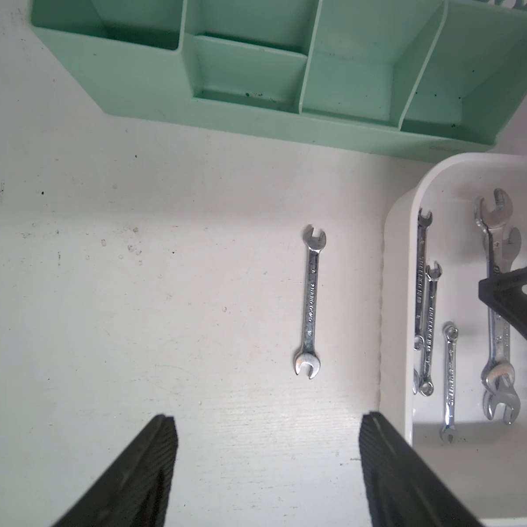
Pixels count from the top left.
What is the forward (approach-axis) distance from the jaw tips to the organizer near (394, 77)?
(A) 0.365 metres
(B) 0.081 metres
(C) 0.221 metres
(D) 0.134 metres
C
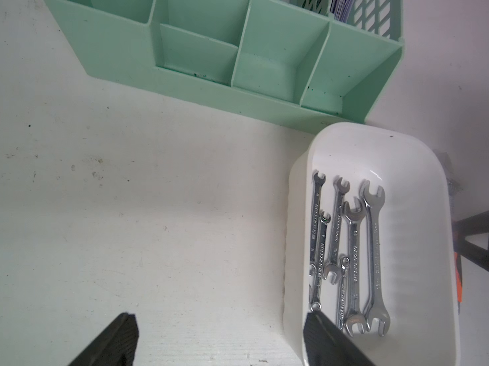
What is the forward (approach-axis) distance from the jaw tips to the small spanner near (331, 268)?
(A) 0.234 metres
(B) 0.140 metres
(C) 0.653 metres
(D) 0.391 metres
B
